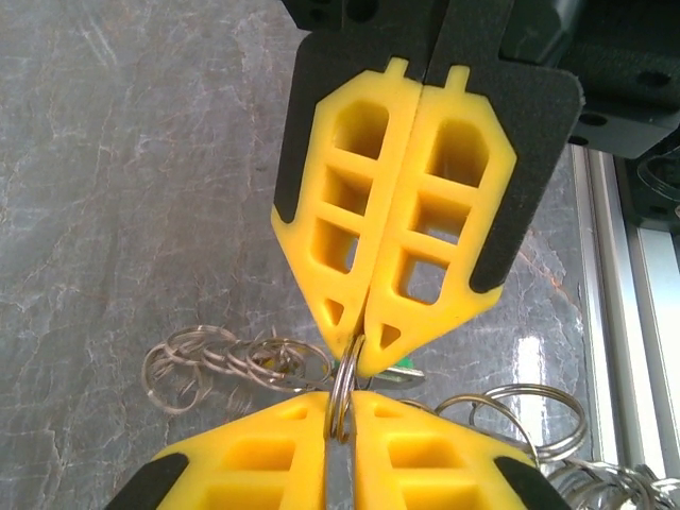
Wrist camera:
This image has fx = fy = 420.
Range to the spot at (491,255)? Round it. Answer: It's roughly 8 cm from the lens.
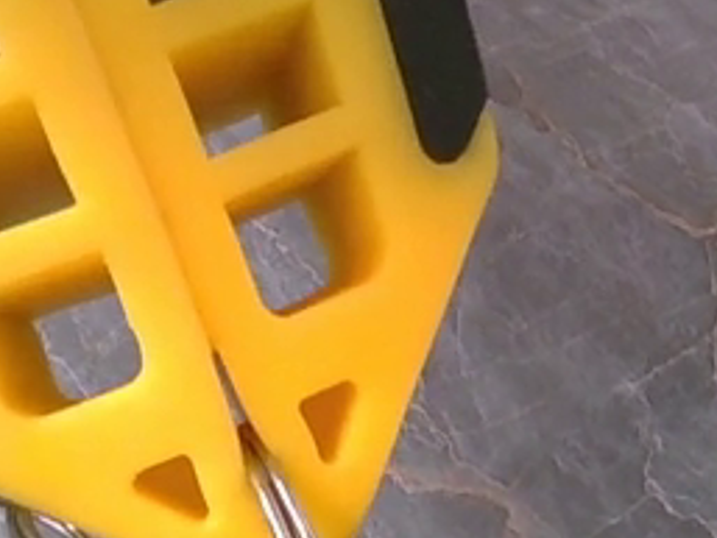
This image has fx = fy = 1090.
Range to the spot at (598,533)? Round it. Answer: It's roughly 23 cm from the lens.
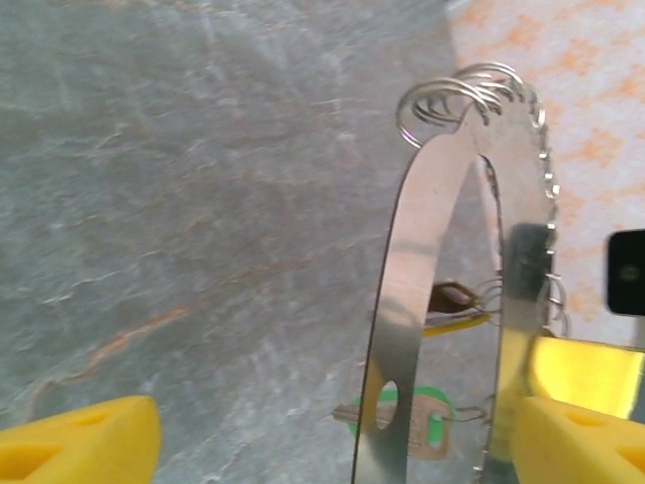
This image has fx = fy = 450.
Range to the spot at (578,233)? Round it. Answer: It's roughly 65 cm from the lens.
